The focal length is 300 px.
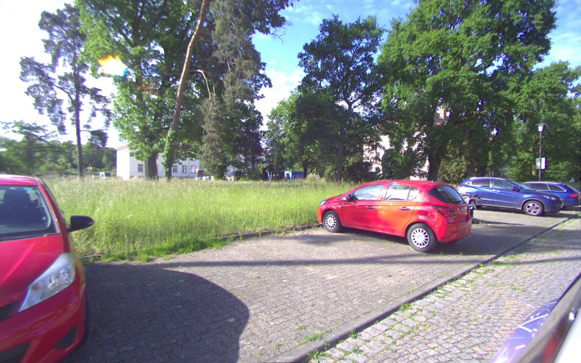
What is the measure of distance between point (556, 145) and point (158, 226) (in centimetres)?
7429

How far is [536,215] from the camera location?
41.3ft

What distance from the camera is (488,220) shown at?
1095 cm

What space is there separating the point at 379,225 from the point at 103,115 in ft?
136

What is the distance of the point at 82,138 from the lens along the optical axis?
3698 cm

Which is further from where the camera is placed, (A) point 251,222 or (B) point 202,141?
(B) point 202,141

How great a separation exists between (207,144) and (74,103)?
25.2 metres

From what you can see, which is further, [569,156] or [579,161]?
[579,161]

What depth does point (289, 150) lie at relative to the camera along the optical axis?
61.9m

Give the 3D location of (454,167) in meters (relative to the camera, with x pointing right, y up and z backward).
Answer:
(27.70, 1.71, -49.65)

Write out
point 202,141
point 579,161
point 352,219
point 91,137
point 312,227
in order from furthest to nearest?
point 579,161
point 91,137
point 202,141
point 312,227
point 352,219

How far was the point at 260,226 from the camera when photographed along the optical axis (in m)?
8.03

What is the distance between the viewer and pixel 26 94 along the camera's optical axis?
3555 cm

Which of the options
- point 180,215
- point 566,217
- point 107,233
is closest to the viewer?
point 107,233

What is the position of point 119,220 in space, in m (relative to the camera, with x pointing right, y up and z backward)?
(-3.45, -0.85, -6.20)

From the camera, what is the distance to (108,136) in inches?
1520

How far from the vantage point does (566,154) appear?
52645mm

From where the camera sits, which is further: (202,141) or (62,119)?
(62,119)

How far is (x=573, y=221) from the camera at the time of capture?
37.1 ft

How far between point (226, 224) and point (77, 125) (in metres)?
38.2

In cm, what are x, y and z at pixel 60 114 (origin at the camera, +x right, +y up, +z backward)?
(-2845, 764, -3773)

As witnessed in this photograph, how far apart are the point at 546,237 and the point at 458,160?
46974 mm

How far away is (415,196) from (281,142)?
1769 inches
